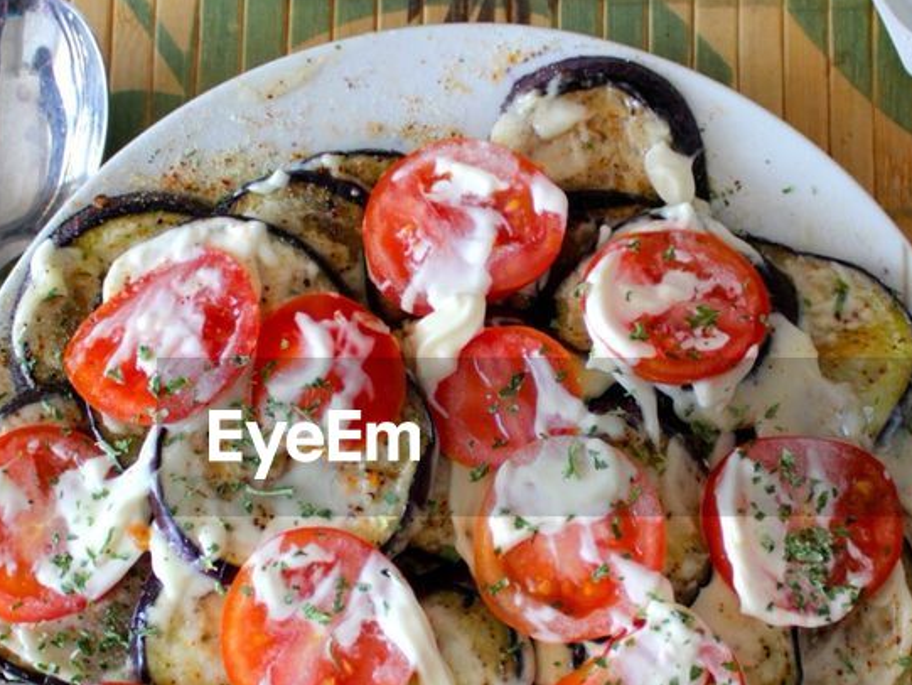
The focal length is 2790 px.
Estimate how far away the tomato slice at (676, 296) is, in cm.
59.1
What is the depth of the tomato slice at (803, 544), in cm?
59.3
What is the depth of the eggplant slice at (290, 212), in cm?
61.9
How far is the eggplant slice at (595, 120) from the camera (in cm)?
62.3
